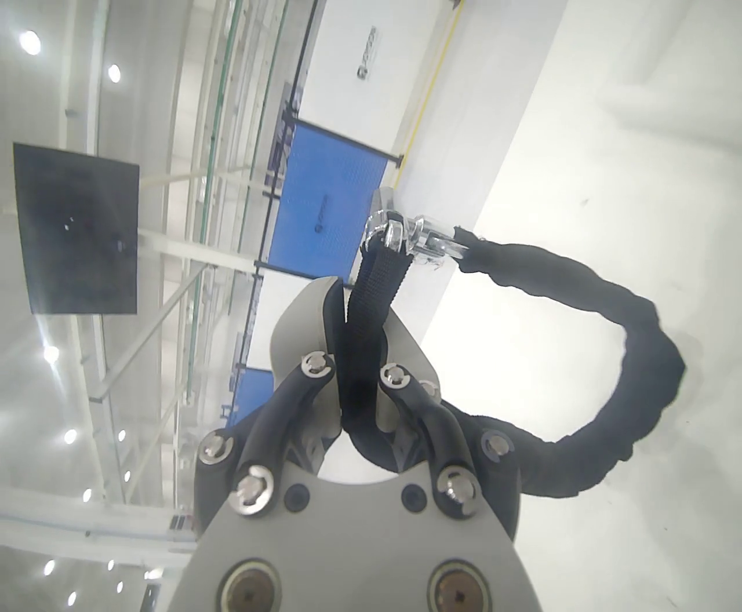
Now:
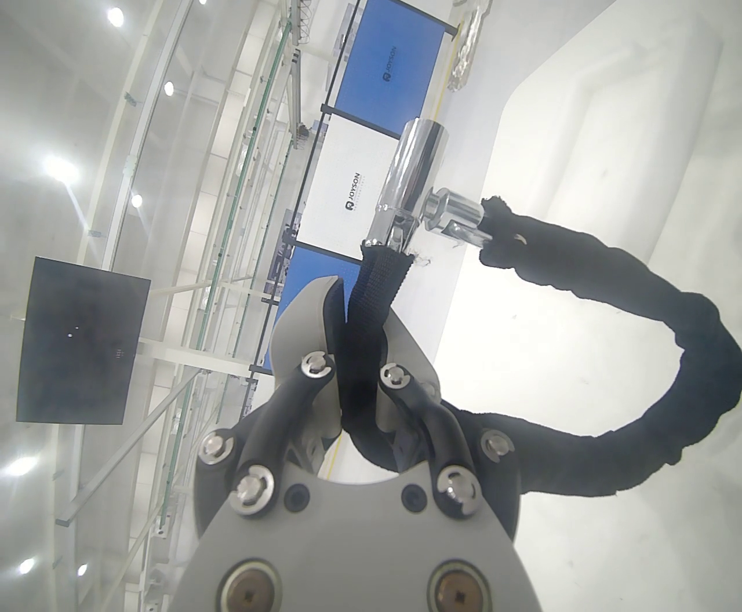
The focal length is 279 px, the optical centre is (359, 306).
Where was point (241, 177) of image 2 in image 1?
[230, 38]
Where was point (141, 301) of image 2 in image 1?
[133, 192]
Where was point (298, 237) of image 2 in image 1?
[299, 116]
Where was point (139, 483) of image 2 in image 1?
[164, 365]
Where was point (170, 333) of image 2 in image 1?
[172, 225]
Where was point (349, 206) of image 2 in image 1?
[361, 74]
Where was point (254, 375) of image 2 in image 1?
[259, 271]
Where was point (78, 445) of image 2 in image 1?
[99, 333]
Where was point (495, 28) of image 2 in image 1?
out of view
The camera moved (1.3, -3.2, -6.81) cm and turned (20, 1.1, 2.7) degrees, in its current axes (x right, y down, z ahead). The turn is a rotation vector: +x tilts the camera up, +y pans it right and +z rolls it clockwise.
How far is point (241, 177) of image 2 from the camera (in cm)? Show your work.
Match in image 1: (230, 38)
Lens distortion: too large to triangulate
Depth ≈ 549.9 cm
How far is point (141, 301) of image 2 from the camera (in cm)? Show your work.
Match in image 1: (133, 192)
Lens distortion: too large to triangulate
Depth ≈ 275.5 cm
